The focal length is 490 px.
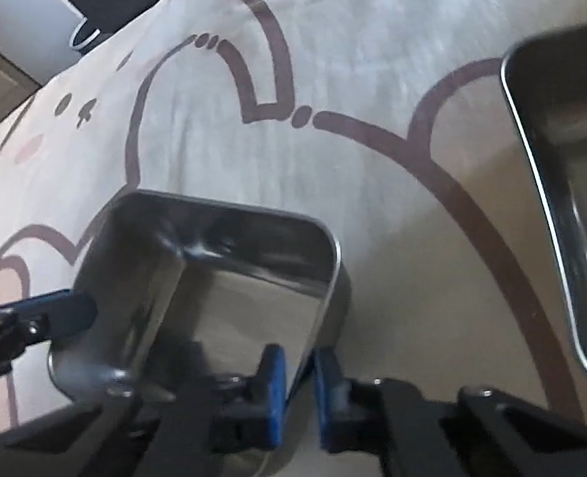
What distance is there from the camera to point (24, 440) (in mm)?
67

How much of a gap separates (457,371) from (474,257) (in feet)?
0.154

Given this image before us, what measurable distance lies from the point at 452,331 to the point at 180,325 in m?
0.137

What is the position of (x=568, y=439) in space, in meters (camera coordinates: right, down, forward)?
(0.045, 0.033, 0.067)

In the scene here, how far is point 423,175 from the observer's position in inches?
8.55

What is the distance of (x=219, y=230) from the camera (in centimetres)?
22.7

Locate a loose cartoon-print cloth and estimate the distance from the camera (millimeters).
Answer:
[367,11], 279 millimeters

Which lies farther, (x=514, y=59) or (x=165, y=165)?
(x=165, y=165)

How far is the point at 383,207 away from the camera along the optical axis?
0.221 m

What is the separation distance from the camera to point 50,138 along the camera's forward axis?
0.412 metres

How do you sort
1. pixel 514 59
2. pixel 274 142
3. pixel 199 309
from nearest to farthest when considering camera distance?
pixel 514 59 → pixel 199 309 → pixel 274 142

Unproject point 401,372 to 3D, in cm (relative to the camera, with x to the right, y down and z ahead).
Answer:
(4.3, 5.3, 18.8)

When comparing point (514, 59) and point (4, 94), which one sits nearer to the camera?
point (514, 59)

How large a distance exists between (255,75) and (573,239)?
21.5 centimetres

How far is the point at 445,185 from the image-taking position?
210mm

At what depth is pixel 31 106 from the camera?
472mm

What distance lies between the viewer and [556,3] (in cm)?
21.8

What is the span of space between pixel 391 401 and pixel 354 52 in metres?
0.230
